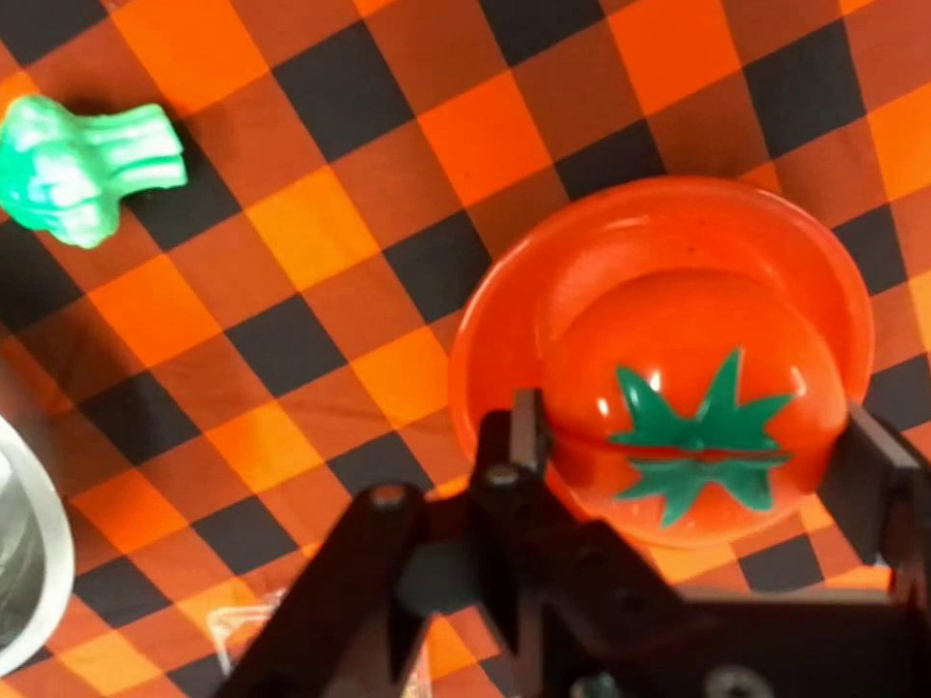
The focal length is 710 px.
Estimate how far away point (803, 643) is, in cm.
8.9
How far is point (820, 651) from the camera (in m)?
0.088
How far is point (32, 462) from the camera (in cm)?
25.3
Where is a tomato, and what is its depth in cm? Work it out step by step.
Pixel: (693, 396)
Edges: (551, 427), (842, 385)
Span in the image = sqrt((842 - 551)**2 + (427 - 385)**2) = 294 px
True span ~ 5.9 cm
Distance from the camera = focal length * true span / span in the image = 710 * 5.9 / 294 = 14.2 cm
